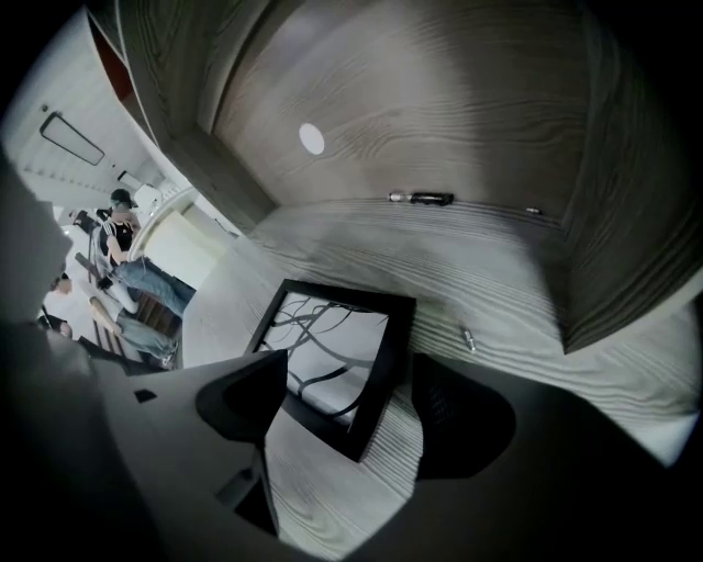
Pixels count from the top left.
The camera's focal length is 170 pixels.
From the camera, how far is point 388,350? Answer in cm. Digits only.
Answer: 10.8
Give the pixel coordinates of a small dark stick.
Answer: 424,198
Locate a screw and estimate the distance from the camera (cm).
Answer: 467,337, 9.1 cm
Does this frame include the pale wood-grain table?
Answer: Yes.
